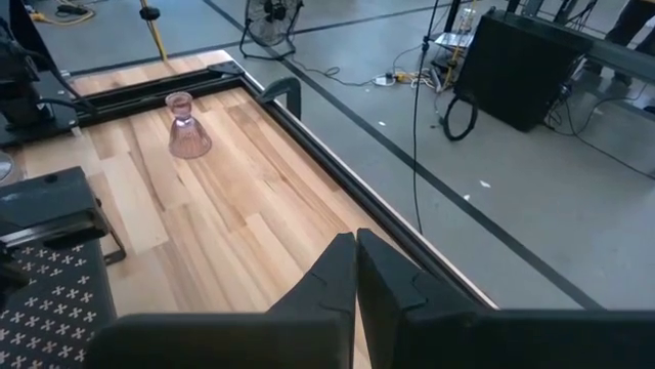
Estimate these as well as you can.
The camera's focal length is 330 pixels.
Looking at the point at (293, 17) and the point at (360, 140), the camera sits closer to the point at (360, 140).
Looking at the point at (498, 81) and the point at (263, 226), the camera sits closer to the point at (263, 226).
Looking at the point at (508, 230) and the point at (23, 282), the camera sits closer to the point at (23, 282).
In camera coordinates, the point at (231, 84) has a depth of 0.71 m.
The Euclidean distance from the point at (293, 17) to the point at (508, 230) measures 2.34 m.
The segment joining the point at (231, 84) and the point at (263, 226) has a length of 0.38 m.
